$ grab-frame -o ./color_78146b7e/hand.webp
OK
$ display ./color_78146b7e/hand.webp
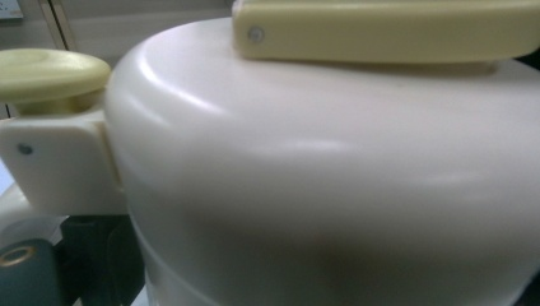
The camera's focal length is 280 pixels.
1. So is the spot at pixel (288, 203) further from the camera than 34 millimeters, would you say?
Yes
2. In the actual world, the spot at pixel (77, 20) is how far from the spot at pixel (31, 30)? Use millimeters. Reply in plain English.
Approximately 152 millimeters.
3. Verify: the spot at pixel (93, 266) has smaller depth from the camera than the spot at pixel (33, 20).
Yes
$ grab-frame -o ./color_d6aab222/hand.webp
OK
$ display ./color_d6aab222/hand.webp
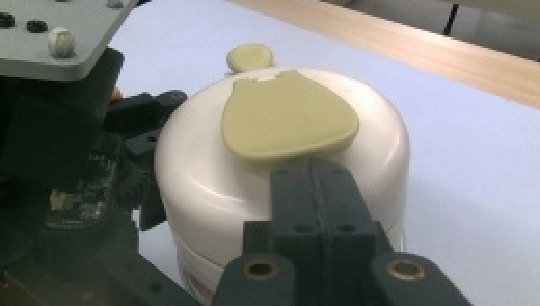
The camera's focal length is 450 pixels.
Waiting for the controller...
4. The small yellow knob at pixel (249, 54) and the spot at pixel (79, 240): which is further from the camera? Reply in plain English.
The small yellow knob at pixel (249, 54), it's more distant.
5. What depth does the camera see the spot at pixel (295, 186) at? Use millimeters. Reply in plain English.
The camera is 92 millimeters from the spot at pixel (295, 186).
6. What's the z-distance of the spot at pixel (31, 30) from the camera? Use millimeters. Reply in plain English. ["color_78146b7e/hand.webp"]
980 millimeters from the camera.
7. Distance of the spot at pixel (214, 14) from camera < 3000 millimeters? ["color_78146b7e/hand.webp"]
Yes
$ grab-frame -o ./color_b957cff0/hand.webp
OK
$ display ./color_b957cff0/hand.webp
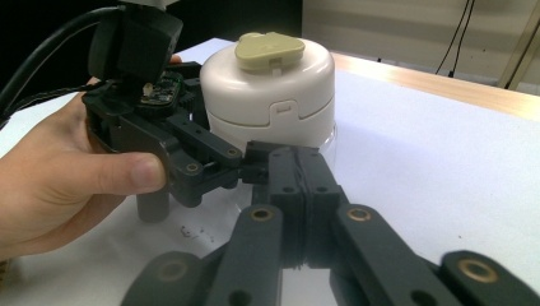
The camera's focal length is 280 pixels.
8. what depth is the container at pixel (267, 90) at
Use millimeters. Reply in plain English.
Maybe 134 millimeters.
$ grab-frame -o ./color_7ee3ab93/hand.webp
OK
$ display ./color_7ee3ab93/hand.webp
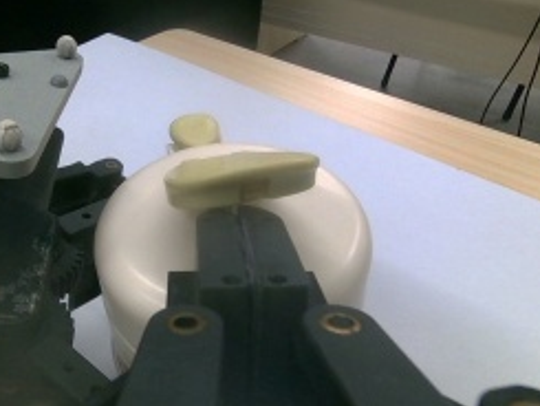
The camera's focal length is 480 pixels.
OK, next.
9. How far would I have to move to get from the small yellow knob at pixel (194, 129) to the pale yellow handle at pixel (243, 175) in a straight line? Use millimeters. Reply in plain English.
My estimate is 81 millimeters.
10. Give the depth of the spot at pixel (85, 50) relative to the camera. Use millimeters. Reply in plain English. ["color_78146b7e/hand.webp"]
The camera is 1113 millimeters from the spot at pixel (85, 50).
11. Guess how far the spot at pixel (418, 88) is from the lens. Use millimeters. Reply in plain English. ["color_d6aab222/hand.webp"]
Close to 348 millimeters.
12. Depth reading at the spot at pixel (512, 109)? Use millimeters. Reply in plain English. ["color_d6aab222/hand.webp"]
Around 319 millimeters.
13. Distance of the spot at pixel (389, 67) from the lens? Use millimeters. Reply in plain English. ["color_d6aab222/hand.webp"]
Looks like 375 millimeters.
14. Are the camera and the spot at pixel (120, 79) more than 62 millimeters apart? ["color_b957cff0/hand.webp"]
Yes
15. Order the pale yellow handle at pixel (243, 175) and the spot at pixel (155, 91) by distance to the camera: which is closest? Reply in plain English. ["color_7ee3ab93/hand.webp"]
The pale yellow handle at pixel (243, 175).
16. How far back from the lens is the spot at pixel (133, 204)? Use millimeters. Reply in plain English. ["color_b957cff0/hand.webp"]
237 millimeters from the camera.
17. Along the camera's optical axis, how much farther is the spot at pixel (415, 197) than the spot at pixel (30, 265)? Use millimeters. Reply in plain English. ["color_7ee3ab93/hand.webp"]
About 200 millimeters further away.
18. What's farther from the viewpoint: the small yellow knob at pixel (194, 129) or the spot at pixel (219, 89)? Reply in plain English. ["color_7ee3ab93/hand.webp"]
The spot at pixel (219, 89) is the farther one.
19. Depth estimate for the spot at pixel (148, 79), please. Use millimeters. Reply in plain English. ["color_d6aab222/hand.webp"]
Looks like 392 millimeters.
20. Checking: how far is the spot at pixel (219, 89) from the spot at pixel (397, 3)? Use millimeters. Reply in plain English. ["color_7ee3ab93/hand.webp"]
Roughly 1134 millimeters.
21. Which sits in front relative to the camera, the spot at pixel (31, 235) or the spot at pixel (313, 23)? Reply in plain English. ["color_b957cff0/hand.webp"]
The spot at pixel (31, 235) is closer to the camera.
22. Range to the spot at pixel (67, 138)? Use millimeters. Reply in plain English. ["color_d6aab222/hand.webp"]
111 millimeters or so.
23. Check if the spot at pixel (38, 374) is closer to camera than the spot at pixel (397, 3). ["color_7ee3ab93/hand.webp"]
Yes
